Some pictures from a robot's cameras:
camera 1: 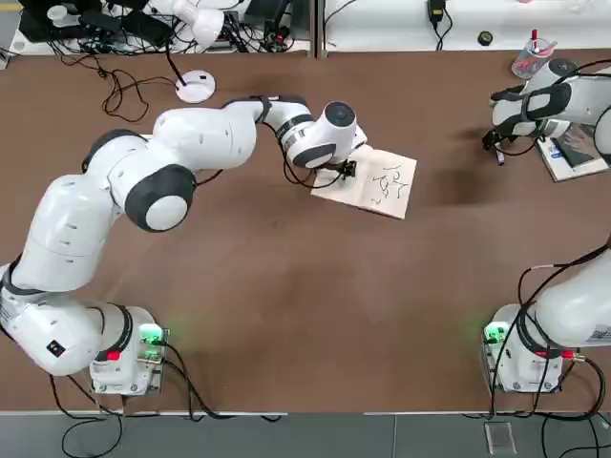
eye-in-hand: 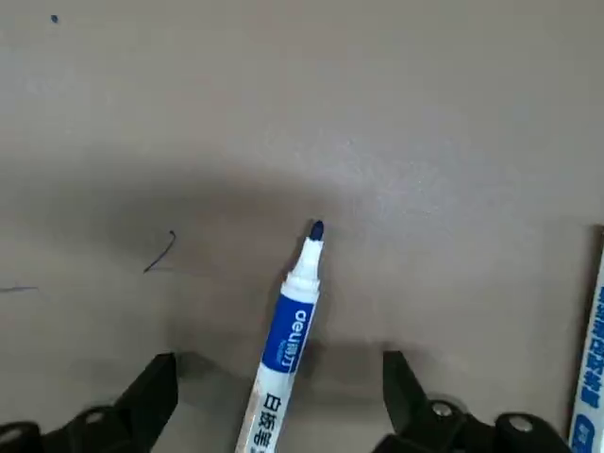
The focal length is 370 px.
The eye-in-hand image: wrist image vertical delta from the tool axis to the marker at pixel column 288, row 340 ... Up: 15 mm
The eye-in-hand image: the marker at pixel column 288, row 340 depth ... 135 mm
